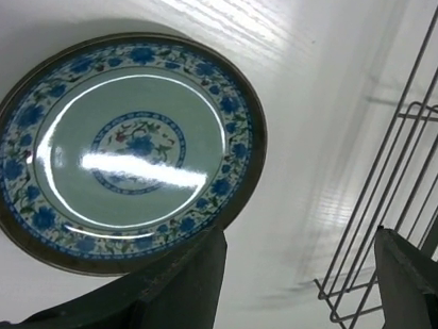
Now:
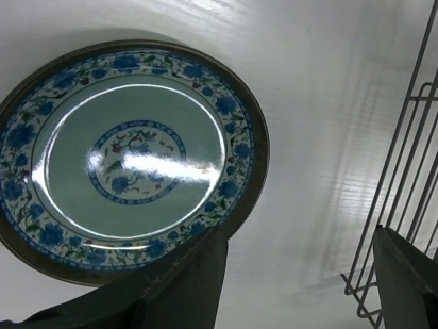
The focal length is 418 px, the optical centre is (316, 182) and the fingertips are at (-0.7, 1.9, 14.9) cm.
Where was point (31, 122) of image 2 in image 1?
[41, 103]
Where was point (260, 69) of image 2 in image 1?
[267, 74]
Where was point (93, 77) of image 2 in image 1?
[108, 64]
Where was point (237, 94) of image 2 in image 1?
[243, 95]
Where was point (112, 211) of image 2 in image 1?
[107, 199]
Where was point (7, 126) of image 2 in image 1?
[19, 104]
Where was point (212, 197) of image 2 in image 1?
[204, 193]
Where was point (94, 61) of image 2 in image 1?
[113, 49]
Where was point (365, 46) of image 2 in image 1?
[362, 61]
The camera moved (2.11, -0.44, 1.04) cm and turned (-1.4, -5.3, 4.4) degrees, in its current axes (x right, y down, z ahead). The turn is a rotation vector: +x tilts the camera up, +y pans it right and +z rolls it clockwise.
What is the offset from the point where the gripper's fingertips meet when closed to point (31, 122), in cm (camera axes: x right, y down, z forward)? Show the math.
Same point in image 1: (41, 103)
Lens distortion: small
Corrected for the turn = (41, 103) rotated by (1.4, 5.3, -4.4) degrees = (87, 116)
Parallax in x = 87 - 31 = 56 px
Pixels from centre = 87 - 316 = -229 px
Depth = (focal length × move right - pixels from centre × move ahead) / parallax = (418 × 2.11 - (-229) × 1.04) / 56 = (881.98 - (-238.16)) / 56 = 1120.14 / 56 = 20.0 cm
Right of the camera ≈ -13.8 cm
Down from the camera ≈ -2.9 cm
From the fingertips = (right, down, depth) - fingertips = (-13.8, -2.9, 20.0) - (-0.7, 1.9, 14.9) = (-13.1, -4.8, 5.1) cm
Would closing now pinch that exact spot? no
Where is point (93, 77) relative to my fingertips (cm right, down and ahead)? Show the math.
Same point in image 1: (108, 64)
Lens distortion: small
Corrected for the turn = (108, 64) rotated by (1.4, 5.3, -4.4) degrees = (145, 72)
Parallax in x = 145 - 93 = 52 px
Pixels from centre = 145 - 316 = -171 px
Depth = (focal length × move right - pixels from centre × move ahead) / parallax = (418 × 2.11 - (-171) × 1.04) / 52 = (881.98 - (-177.84)) / 52 = 1059.82 / 52 = 20.4 cm
Right of the camera = (x - centre x) × depth / focal length = (93 - 316) × 20.4 / 418 = -10.9 cm
Down from the camera = (y - centre y) × depth / focal length = (77 - 182) × 20.4 / 418 = -5.1 cm
From the fingertips = (right, down, depth) - fingertips = (-10.9, -5.1, 20.4) - (-0.7, 1.9, 14.9) = (-10.2, -7.0, 5.5) cm
Would closing now pinch that exact spot? no
